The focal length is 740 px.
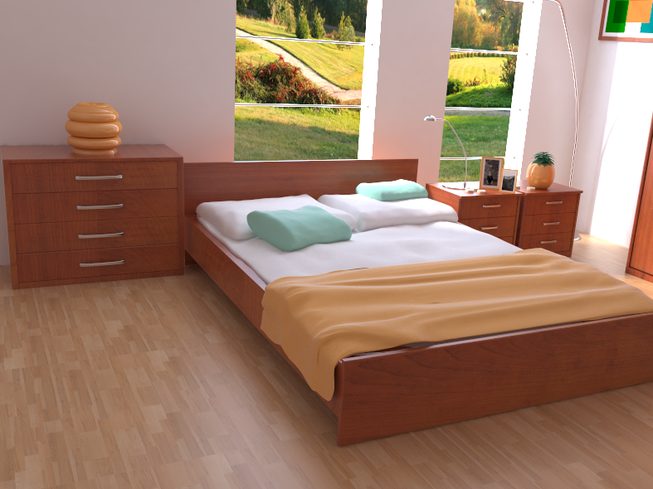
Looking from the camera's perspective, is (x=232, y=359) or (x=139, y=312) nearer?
(x=232, y=359)

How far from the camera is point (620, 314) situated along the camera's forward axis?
8.97 feet

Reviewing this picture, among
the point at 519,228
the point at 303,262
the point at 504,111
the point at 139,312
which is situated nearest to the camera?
the point at 303,262

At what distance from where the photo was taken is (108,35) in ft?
12.5

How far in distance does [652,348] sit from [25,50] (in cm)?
317

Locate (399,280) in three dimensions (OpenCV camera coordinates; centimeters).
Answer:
(29, 14, 287)

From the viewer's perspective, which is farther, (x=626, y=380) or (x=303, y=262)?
(x=303, y=262)

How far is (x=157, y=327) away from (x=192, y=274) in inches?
29.0

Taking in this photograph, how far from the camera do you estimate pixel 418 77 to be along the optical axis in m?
4.59

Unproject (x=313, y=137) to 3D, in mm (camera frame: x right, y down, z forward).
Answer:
(-117, -959, 6645)

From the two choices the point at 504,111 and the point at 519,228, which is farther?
the point at 504,111

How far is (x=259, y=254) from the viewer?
3.22 metres

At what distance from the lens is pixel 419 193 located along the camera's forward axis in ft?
13.5

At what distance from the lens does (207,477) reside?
2126 millimetres

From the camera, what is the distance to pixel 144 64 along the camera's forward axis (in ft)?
12.8

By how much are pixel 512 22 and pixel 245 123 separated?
259 cm

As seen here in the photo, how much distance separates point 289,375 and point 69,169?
5.04 feet

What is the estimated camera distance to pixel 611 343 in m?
2.71

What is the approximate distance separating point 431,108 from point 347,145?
6.92 feet

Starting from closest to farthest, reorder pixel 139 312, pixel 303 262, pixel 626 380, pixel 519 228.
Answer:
1. pixel 626 380
2. pixel 303 262
3. pixel 139 312
4. pixel 519 228

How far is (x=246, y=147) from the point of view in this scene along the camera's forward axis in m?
6.46

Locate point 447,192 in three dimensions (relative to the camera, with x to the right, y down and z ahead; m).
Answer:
(0.70, -0.30, 4.22)

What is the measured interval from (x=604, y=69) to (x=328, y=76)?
246cm
